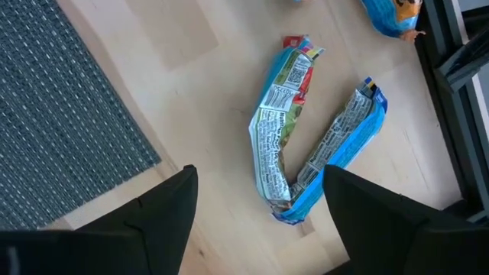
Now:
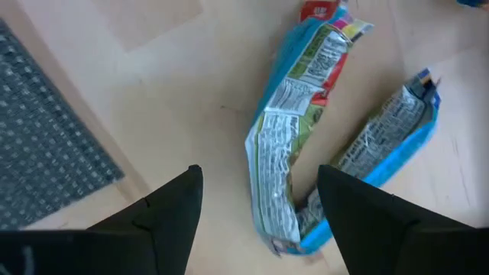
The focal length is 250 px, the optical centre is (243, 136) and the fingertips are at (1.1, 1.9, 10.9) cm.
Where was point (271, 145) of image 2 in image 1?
[266, 131]
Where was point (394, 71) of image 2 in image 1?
[352, 81]
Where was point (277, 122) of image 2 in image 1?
[270, 116]
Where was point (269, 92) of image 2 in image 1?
[263, 95]
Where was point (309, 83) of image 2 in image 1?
[289, 88]
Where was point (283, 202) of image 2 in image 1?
[277, 171]
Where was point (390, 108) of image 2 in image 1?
[349, 105]
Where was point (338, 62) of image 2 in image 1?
[306, 73]
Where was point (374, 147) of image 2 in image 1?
[341, 133]
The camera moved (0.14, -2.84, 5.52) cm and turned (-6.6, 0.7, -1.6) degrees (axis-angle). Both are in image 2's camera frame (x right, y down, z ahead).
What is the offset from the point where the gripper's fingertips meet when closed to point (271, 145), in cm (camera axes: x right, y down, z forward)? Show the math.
In image 1: (266, 131)
Lens distortion: small
Corrected for the turn = (266, 131) rotated by (6.6, -0.7, 1.6) degrees = (264, 103)
Parallax in y = 103 - 145 = -42 px
Pixels from centre = 103 - 136 = -33 px
Depth = (focal length * move down - pixels from centre * move ahead) / parallax = (250 * (-2.84) - (-33) * 5.52) / (-42) = (-710 - (-182.16)) / (-42) = -527.84 / (-42) = 12.6 cm
Right of the camera = (x - centre x) * depth / focal length = (271 - 243) * 12.6 / 250 = 1.4 cm
Down from the camera = (y - centre y) * depth / focal length = (145 - 136) * 12.6 / 250 = 0.5 cm
From the fingertips = (right, down, depth) - fingertips = (1.4, 0.5, 12.6) - (1.1, 1.9, 10.9) = (0.3, -1.4, 1.7) cm
Between the fingers? no
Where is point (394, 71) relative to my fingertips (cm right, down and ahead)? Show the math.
In image 1: (352, 81)
Lens distortion: small
Corrected for the turn = (352, 81) rotated by (6.6, -0.7, 1.6) degrees = (354, 53)
Parallax in x = 354 - 394 = -40 px
Pixels from centre = 354 - 243 = 111 px
Depth = (focal length * move right - pixels from centre * move ahead) / parallax = (250 * 0.14 - 111 * 5.52) / (-40) = (35 - 612.72) / (-40) = -577.72 / (-40) = 14.4 cm
Right of the camera = (x - centre x) * depth / focal length = (394 - 243) * 14.4 / 250 = 8.7 cm
Down from the camera = (y - centre y) * depth / focal length = (71 - 136) * 14.4 / 250 = -3.7 cm
From the fingertips = (right, down, depth) - fingertips = (8.7, -3.7, 14.4) - (1.1, 1.9, 10.9) = (7.6, -5.6, 3.5) cm
Between the fingers? no
